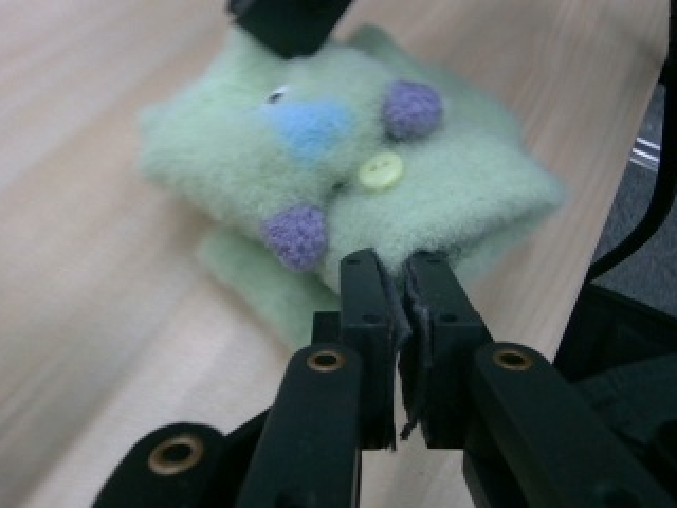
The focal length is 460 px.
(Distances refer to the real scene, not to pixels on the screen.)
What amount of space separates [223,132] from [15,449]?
102 mm

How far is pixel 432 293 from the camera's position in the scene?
0.261ft

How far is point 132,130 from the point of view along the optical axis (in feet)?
0.603

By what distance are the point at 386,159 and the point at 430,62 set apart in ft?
0.441

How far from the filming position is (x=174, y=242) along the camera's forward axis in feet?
0.522

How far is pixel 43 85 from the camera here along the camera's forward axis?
0.637ft

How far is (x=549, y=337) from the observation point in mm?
146

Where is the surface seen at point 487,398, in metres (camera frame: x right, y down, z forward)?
(0.020, 0.019, 0.061)

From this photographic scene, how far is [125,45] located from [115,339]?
0.141 metres

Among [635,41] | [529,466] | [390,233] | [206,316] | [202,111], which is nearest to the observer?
[529,466]

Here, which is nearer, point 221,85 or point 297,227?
point 297,227

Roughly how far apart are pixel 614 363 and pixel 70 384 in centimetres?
26.0

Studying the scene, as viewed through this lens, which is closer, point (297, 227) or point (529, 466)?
point (529, 466)

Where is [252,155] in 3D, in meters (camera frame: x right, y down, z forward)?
(-0.022, -0.025, 0.118)

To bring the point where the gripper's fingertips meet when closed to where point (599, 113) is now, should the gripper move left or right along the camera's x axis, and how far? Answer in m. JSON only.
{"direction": "right", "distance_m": 0.103}

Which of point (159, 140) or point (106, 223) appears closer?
point (159, 140)

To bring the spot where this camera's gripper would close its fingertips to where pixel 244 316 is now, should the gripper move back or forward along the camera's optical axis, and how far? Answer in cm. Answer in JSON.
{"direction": "forward", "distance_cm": 3.1}

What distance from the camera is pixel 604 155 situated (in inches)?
7.37

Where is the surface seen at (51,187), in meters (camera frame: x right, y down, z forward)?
(-0.104, -0.024, 0.169)

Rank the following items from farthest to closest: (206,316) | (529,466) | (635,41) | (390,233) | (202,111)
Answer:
1. (635,41)
2. (206,316)
3. (202,111)
4. (390,233)
5. (529,466)

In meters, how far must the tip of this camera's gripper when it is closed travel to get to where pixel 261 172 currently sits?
0.043

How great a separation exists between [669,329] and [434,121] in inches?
10.37

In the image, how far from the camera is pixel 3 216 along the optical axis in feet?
0.530

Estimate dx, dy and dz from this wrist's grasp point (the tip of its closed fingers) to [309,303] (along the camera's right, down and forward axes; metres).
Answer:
(-0.022, 0.007, 0.025)

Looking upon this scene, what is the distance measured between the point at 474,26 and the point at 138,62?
0.529 feet

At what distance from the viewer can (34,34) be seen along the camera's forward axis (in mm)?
210

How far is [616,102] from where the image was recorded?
204 millimetres
